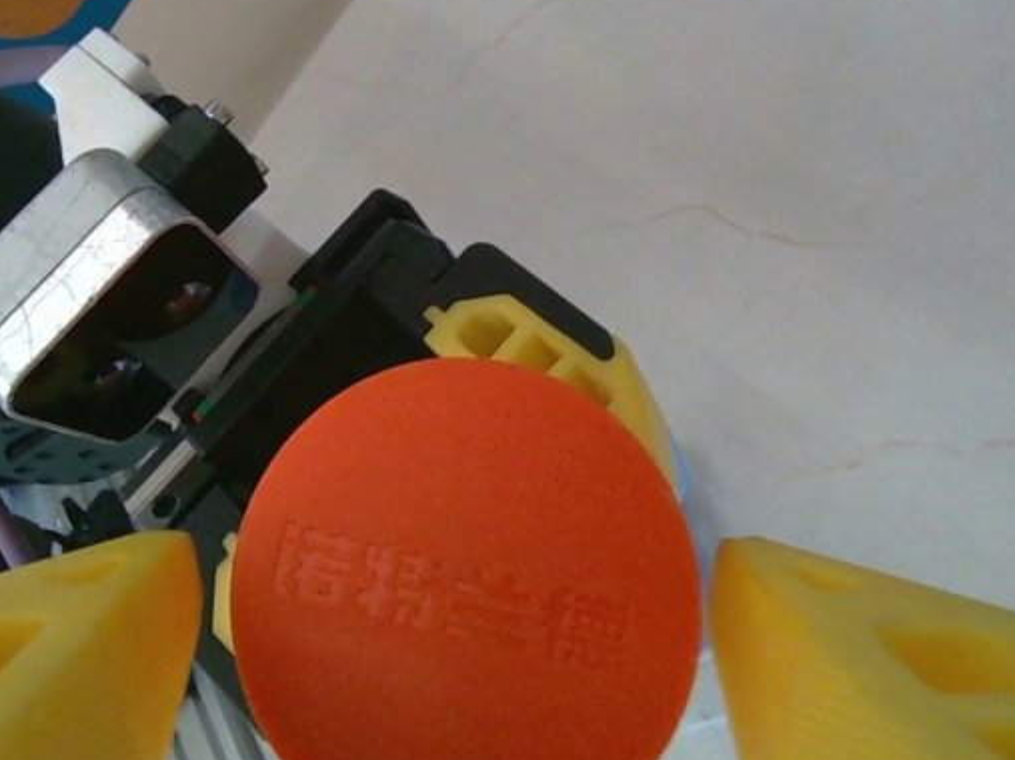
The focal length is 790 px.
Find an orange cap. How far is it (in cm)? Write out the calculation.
Pixel: (467, 579)
Edges: (235, 564), (695, 564)
Apparent size = 695 − 235 = 460 px
Actual size ≈ 4.8 cm
Depth = focal length × actual size / apparent size = 790 × 4.8 / 460 = 8.2 cm
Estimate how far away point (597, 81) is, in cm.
50.5
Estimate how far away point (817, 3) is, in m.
0.433
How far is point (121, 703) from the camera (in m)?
0.072
